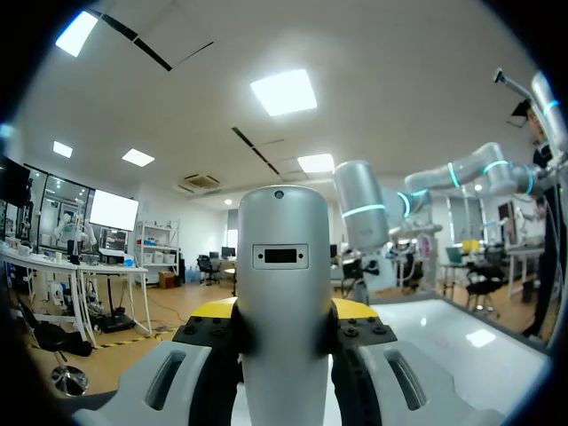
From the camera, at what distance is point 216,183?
4.26m

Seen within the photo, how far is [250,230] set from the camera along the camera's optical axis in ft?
0.28

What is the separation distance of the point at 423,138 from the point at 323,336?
11.042 ft

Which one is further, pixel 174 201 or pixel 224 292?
pixel 174 201

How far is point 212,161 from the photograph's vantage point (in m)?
3.25

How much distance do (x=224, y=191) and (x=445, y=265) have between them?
498.6 centimetres

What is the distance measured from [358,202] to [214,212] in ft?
20.15

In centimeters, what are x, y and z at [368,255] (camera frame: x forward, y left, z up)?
(35.7, -16.4, -7.3)

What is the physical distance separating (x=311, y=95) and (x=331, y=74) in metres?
0.34

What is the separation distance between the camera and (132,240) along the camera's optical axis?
134.50 inches

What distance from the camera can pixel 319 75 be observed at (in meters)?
1.52

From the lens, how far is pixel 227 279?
4.82m

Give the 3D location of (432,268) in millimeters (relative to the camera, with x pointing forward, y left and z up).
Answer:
(1709, -1720, -582)

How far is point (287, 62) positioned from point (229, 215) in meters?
5.41

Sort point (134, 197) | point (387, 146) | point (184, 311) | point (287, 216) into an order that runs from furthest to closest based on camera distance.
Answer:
1. point (134, 197)
2. point (387, 146)
3. point (184, 311)
4. point (287, 216)

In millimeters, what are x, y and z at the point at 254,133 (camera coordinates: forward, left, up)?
(2523, 502, 1263)

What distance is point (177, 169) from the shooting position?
11.190 ft

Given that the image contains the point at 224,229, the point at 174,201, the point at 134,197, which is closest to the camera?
the point at 134,197

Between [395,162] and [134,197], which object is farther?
[134,197]

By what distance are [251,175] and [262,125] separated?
1.67 m

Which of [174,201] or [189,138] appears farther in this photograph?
[174,201]

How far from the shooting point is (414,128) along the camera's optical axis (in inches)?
82.18

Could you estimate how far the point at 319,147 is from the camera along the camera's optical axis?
9.578ft
